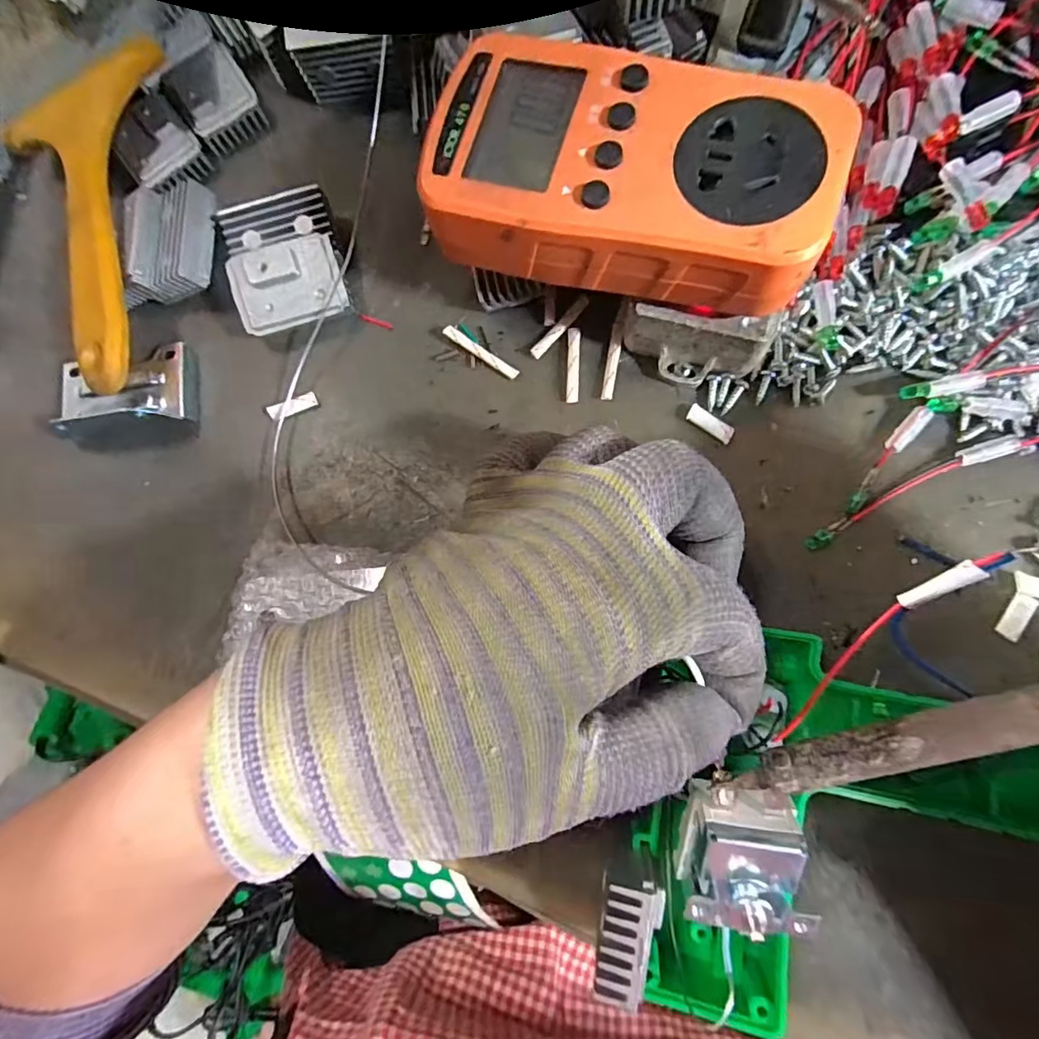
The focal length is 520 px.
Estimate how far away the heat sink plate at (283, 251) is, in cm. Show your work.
Edge pixels: (265, 196), (301, 326)
Physical size: about 5.9 cm
Apparent size = sqrt((301 - 265)^2 + (326 - 196)^2) = 135 px
Distance from the camera = focal length * physical size / apparent size = 520 * 5.9 / 135 = 22.7 cm
